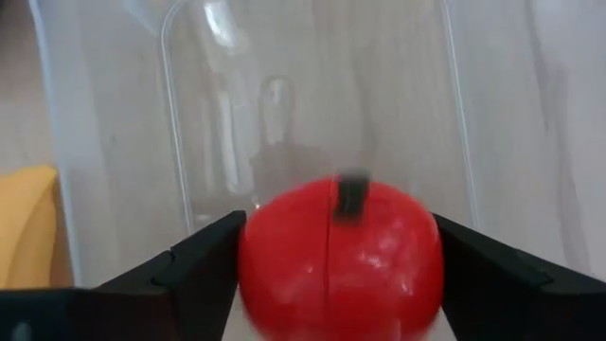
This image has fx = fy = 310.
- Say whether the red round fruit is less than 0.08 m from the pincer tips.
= yes
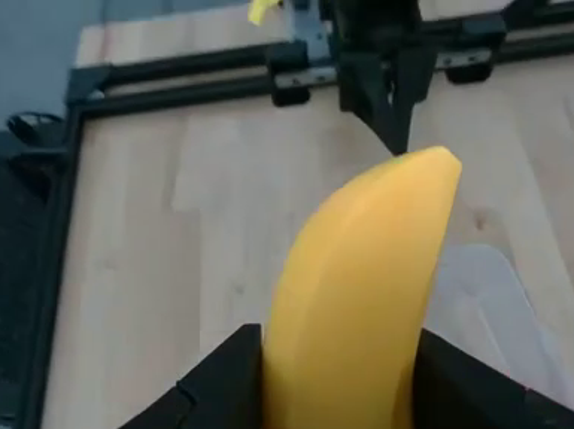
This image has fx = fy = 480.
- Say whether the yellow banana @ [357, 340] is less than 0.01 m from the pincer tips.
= no
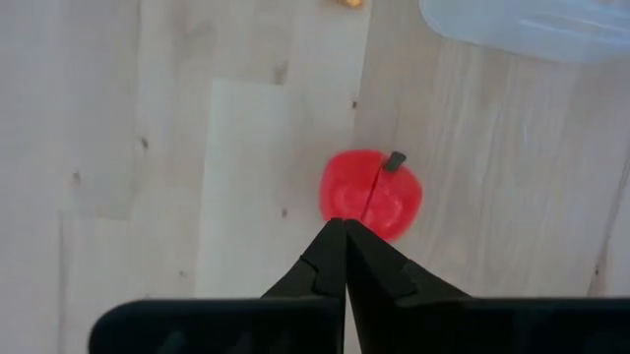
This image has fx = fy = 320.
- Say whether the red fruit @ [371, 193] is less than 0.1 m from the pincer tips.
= yes
